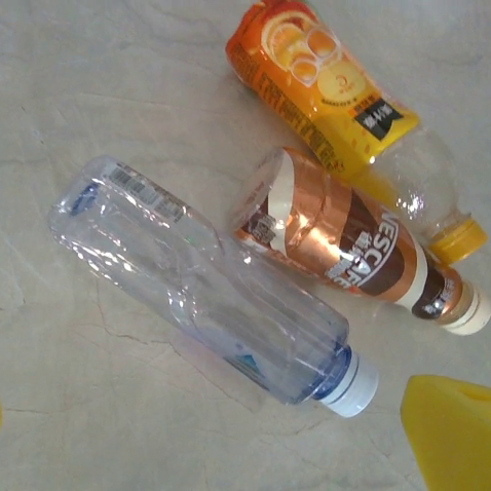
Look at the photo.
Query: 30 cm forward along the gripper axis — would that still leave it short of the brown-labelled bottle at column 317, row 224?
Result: No
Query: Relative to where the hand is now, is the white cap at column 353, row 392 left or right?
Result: Right, that's it.
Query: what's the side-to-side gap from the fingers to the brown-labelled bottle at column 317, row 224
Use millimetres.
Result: 61 mm right.
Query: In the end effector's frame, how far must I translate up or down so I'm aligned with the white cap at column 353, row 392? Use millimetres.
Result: It's 78 mm down in the gripper's frame.
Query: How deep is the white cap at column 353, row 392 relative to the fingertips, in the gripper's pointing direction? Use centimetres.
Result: About 7.6 cm, forward only.
